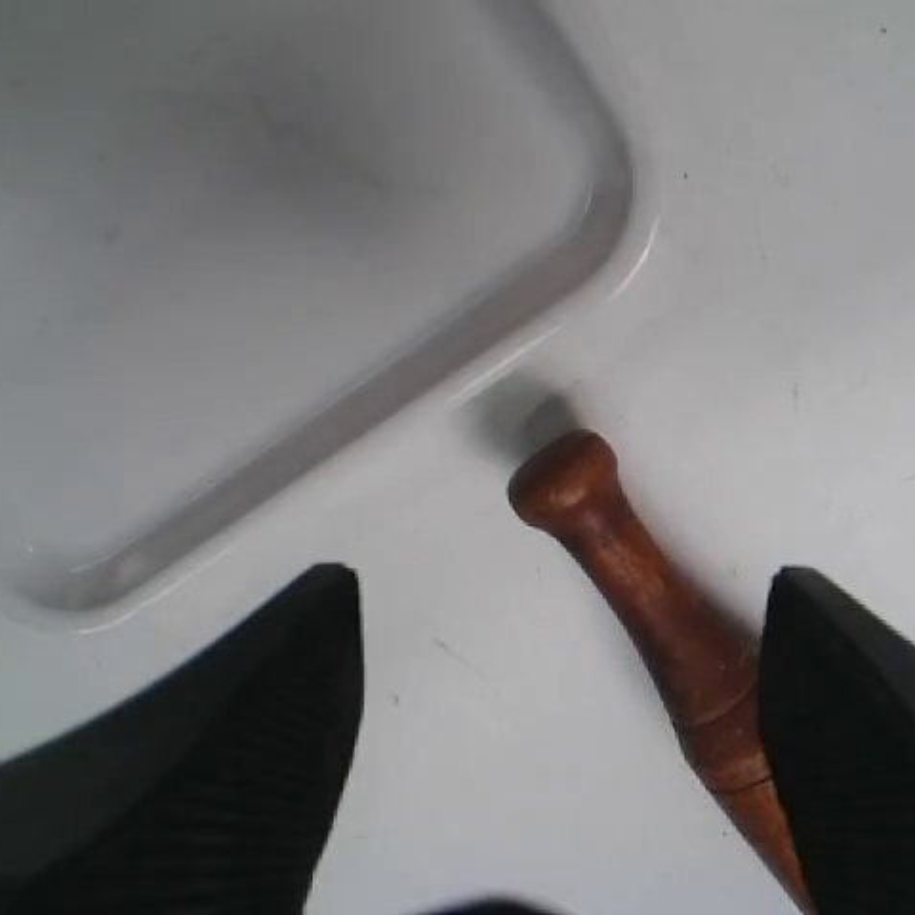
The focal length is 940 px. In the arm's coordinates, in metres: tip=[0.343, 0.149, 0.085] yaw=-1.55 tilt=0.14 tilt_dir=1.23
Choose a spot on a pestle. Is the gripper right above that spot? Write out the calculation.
Pestle: at (647, 589)
Going straight down, the gripper lands at: (605, 465)
Gap right in the image ≈ 0.010 m
Gap up in the image ≈ -0.025 m
Image right, in the arm's axes = (cos(yaw), sin(yaw)) = (cos(-1.55), sin(-1.55)) = (0.021, -1.000)
Image up, in the arm's axes = (-sin(yaw), cos(yaw)) = (1.000, 0.021)
Move = gap right × image right + gap up × image up = 0.010 × (0.021, -1.000) + (-0.025) × (1.000, 0.021) = (-0.025, -0.011) m
Target = tip + move = (0.343, 0.149) + (-0.025, -0.011) = (0.318, 0.138) m
Distance to move = √((-0.025)² + (-0.011)²) = 0.027 m
Lined up (within 0.02 m)? 0.027 ≥ 0.02, so no
